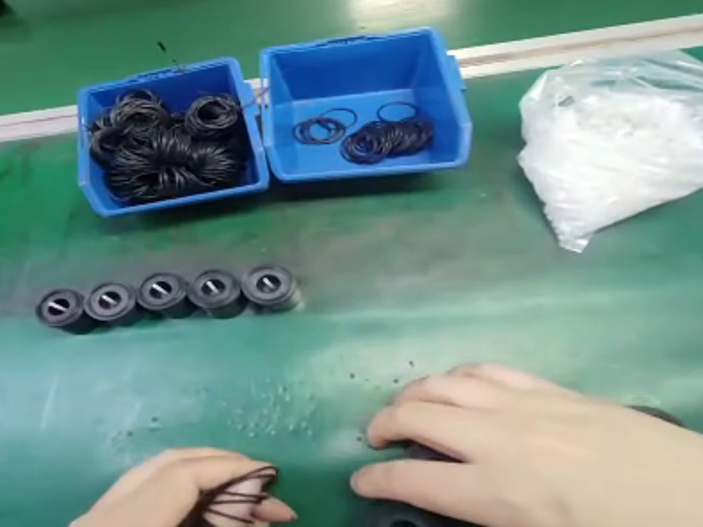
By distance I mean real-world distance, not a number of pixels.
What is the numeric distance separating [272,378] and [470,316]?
0.12 metres

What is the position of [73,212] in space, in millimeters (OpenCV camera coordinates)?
(-207, -48, 388)

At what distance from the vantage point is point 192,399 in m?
0.33

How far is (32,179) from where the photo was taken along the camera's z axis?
402 millimetres

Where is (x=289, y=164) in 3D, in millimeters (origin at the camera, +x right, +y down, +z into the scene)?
(-44, -94, 397)

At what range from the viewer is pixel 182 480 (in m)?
0.25

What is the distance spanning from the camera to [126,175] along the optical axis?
339 millimetres

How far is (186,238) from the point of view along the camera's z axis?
380mm

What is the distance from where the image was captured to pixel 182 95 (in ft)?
1.22

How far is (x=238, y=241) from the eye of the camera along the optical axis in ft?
1.24

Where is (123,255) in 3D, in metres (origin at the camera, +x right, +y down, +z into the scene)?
(-0.158, -0.005, 0.372)

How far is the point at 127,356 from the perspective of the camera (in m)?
0.35

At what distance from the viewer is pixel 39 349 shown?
0.35m
